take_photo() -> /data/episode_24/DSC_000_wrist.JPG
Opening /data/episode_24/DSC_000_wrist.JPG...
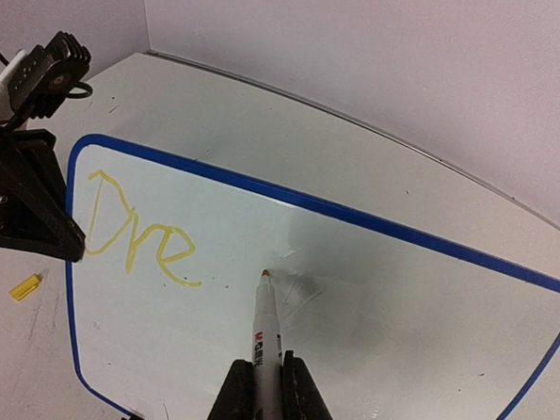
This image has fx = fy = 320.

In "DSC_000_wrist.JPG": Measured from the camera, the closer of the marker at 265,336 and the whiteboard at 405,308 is the marker.
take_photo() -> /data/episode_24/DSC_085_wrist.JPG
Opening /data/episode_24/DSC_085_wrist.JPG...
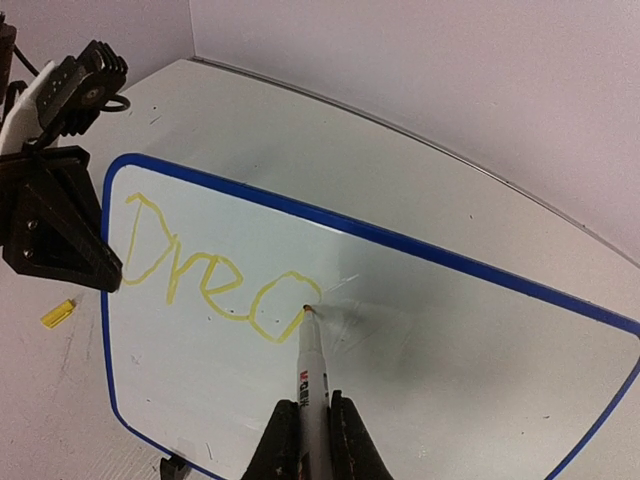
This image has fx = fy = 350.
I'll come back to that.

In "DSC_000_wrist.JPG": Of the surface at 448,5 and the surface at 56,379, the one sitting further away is the surface at 448,5.
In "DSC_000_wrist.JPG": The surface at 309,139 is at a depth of 0.479 meters.
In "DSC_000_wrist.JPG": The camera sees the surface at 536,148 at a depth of 0.397 meters.
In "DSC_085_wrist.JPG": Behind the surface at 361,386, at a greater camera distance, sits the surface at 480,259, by 0.217 meters.
